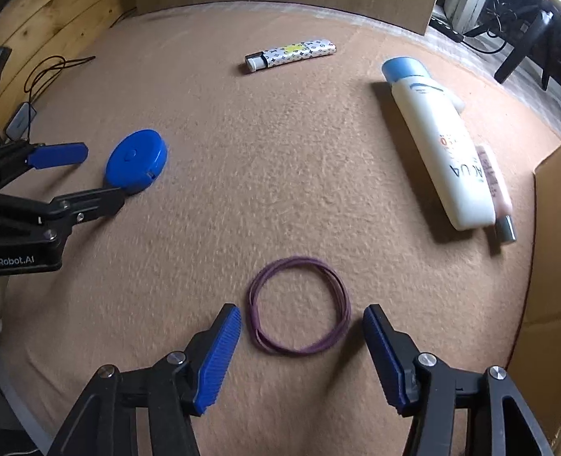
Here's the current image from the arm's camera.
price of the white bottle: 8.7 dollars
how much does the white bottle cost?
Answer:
the white bottle costs 8.7 dollars.
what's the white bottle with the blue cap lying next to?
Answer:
it's lying next to a clear, pinkish tube-like item with a dark tip, on its right.
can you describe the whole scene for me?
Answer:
a black gripper with blue-tipped fingers is reaching over a brown surface, with a thin purple loop lying between its fingers. further back there's a white bottle with a blue cap, a clear pinkish item beside it and a small patterned stick-like object. on the left, another black gripper is by a round blue object.
Depth to the surface at [443, 51], please.
Answer:
8.3 in
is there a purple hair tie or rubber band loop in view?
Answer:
yes, a thin purple loop is lying on the brown surface between the gripper's fingers.
i need the depth for the surface at [228, 179]
Answer:
6.1 in
Along the viewing direction, how far away is the point at pixel [258, 144]?
Answer:
6.4 in
